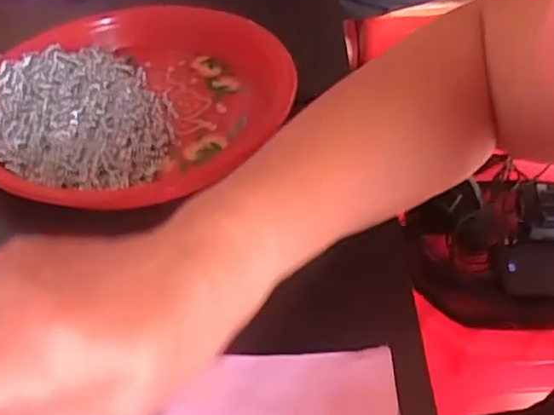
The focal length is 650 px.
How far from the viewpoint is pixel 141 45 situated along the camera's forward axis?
572mm

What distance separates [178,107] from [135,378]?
1.026ft

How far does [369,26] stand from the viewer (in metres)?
1.269

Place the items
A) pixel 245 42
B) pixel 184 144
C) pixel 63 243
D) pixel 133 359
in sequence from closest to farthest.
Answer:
1. pixel 133 359
2. pixel 63 243
3. pixel 184 144
4. pixel 245 42

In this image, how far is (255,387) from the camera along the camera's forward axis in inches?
12.72

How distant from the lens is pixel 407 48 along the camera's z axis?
0.338 meters

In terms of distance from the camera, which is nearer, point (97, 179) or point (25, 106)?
point (97, 179)

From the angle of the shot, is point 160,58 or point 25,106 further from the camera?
point 160,58

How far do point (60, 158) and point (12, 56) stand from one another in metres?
0.132

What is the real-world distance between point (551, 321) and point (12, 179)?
0.533 metres

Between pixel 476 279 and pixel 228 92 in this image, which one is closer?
pixel 228 92

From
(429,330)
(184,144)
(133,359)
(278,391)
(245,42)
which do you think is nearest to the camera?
(133,359)

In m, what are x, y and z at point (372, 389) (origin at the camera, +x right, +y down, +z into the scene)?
(0.046, 0.087, 0.312)

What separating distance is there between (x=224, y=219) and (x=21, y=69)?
0.322 m

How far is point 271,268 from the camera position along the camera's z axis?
0.921 feet

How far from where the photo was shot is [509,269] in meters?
0.693

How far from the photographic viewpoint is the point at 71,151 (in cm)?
44.9

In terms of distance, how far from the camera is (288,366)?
0.330 m

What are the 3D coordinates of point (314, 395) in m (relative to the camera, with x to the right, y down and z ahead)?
(0.018, 0.091, 0.316)

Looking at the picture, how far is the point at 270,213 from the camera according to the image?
287 millimetres

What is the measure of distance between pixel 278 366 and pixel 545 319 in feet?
1.439

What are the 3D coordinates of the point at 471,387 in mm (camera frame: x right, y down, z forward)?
(203, 187, 674)

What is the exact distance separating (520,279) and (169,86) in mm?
422
